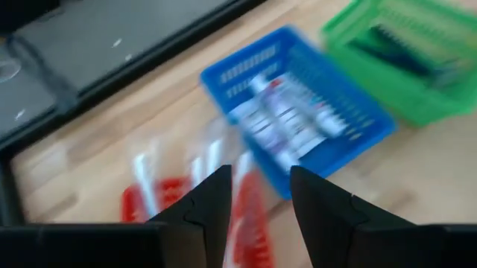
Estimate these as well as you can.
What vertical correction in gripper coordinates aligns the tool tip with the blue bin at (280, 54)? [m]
0.049 meters up.
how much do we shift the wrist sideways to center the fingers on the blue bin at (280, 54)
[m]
0.035 meters right.
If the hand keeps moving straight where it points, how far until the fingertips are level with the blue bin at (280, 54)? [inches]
7.7 inches.
